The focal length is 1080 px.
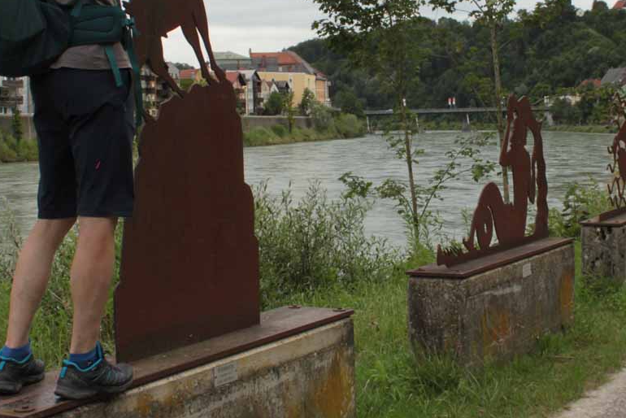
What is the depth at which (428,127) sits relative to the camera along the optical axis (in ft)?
59.3

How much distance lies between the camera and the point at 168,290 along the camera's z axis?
3.81 metres

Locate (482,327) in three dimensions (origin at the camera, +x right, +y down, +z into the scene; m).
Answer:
(0.87, 0.60, 5.56)

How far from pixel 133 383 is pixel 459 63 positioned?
30.0 feet

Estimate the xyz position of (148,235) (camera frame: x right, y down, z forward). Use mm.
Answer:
(-567, 89, 3767)

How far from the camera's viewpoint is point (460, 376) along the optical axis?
531 cm

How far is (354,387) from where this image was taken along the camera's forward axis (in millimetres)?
4426

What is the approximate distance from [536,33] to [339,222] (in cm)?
314

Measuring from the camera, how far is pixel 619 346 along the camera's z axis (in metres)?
6.37

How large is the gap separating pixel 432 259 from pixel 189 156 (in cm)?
637

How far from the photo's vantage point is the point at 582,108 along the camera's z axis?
1315 cm

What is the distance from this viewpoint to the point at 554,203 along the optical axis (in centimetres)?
1514

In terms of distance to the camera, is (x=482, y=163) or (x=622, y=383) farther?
(x=482, y=163)

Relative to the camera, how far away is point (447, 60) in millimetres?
12572

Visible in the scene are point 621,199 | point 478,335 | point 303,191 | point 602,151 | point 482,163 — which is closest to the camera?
point 478,335

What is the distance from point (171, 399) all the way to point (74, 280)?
0.53 m

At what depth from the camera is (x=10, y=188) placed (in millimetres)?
32012

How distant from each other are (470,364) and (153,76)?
2253 millimetres

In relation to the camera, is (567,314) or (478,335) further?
(567,314)

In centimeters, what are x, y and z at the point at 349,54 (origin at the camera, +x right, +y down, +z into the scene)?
(41, -177, 1222)

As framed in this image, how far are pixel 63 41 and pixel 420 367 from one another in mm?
2898

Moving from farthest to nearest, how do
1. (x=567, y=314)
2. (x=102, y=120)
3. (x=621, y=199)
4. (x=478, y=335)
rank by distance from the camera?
(x=621, y=199), (x=567, y=314), (x=478, y=335), (x=102, y=120)

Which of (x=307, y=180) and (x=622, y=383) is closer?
(x=622, y=383)
